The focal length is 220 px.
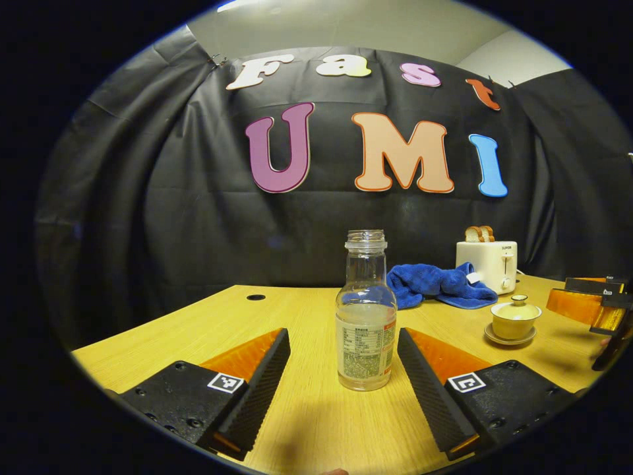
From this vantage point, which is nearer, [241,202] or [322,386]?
[322,386]

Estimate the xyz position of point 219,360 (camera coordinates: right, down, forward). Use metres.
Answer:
(-0.060, 0.080, 0.094)

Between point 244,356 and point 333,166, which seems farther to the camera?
point 333,166

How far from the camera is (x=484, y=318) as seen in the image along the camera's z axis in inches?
11.27

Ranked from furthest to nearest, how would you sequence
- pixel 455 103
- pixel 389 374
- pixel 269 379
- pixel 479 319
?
pixel 455 103, pixel 479 319, pixel 389 374, pixel 269 379

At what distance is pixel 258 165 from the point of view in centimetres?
62.2

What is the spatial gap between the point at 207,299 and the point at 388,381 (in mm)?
516

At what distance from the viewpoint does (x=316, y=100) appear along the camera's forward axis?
585mm

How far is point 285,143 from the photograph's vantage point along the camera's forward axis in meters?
0.600

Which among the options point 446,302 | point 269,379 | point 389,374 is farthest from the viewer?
point 446,302

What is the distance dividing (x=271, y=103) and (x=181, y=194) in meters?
0.474

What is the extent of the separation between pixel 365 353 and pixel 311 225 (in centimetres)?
50.5

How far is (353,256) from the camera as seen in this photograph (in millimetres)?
178

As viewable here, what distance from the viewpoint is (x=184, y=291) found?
64.6 centimetres

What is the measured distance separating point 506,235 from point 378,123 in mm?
693

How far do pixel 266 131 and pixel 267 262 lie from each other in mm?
486

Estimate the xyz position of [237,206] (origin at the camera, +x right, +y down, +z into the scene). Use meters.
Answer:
(-0.262, -0.115, 0.651)

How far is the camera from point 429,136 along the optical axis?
1.841 feet

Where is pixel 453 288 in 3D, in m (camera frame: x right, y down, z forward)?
(0.316, 0.136, 0.404)

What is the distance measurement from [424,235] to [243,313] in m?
0.572

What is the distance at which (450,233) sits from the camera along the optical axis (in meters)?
0.598

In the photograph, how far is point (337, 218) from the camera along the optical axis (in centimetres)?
61.9

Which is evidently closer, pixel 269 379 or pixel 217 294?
pixel 269 379
